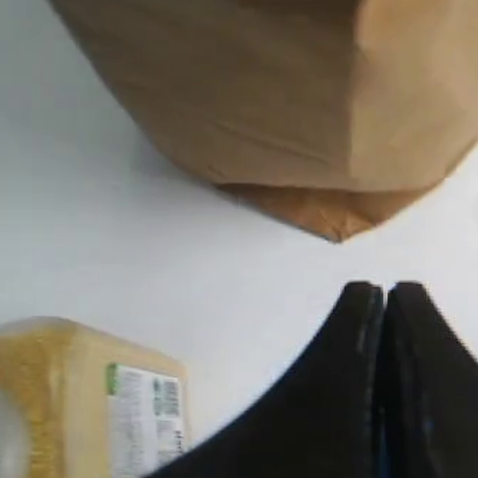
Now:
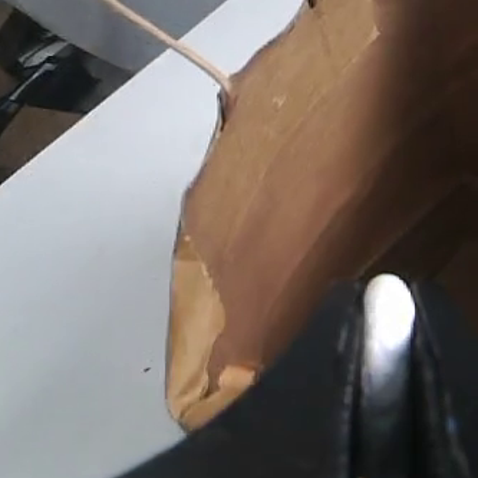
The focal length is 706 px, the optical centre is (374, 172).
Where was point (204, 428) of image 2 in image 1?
on the gripper
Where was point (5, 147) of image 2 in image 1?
out of view
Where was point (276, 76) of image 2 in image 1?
out of view
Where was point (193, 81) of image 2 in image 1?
out of view
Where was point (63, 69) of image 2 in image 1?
out of view
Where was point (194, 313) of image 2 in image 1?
out of view
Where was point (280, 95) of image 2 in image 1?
out of view
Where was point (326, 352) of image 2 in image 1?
on the gripper
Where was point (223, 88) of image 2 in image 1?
out of view
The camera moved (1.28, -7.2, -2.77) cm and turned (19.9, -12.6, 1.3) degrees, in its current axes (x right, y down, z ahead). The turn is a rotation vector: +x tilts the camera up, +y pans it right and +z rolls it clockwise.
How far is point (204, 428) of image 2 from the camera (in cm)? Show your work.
Same point in image 1: it moves with the camera, so can't triangulate
Depth by eye ≈ 7.2 cm
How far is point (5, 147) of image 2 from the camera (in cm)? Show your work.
Same point in image 1: out of view, so can't triangulate
Depth by eye ≈ 207.7 cm
